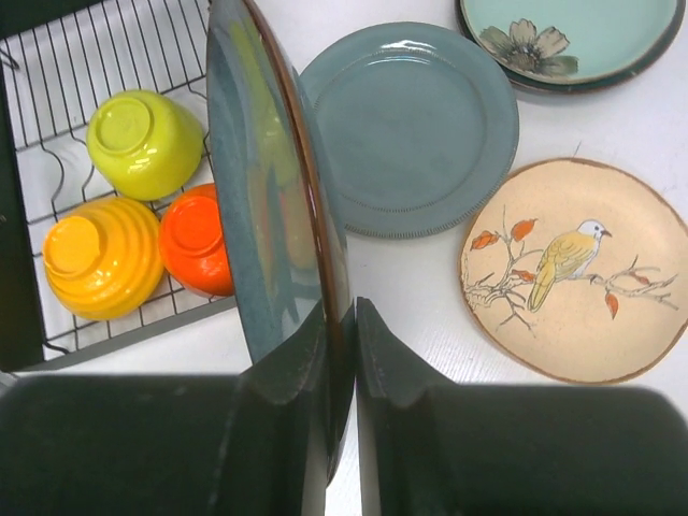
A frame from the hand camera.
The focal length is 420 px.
(1) How distant is the spot at pixel (634, 110) from the spot at pixel (486, 352), in inches?
Solution: 11.2
(2) Please tell me the depth of the spot at pixel (486, 352) as seen from the camera. Report lengths in inches.
Solution: 15.0
(3) Quick one: depth of the spot at pixel (650, 157), in inches?
Solution: 15.8
(4) What is the distance between the camera and the spot at pixel (634, 110), in inches?
Solution: 16.2
